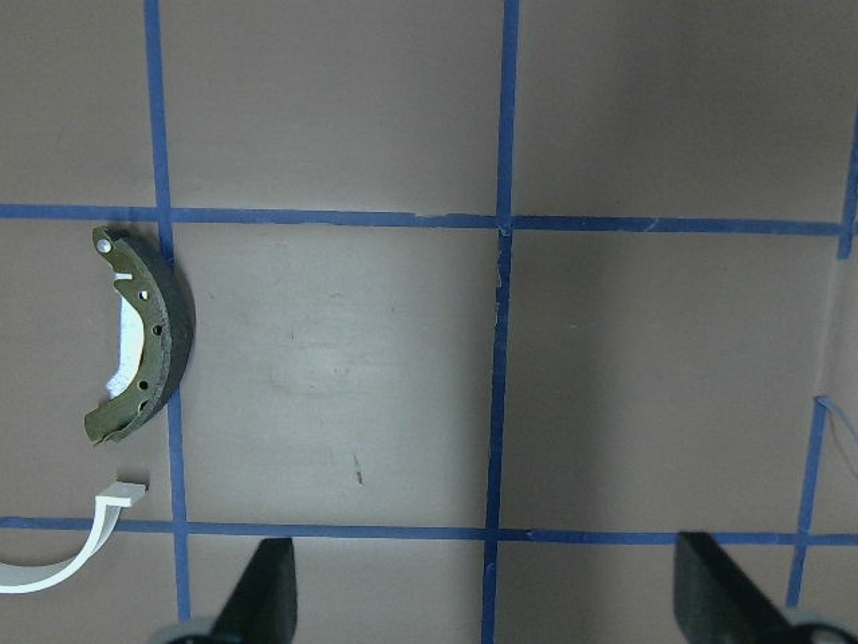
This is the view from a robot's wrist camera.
Is the separation between the brake shoe located at (149, 337) and the tool tip below 50 cm? Reply YES or NO. Answer: YES.
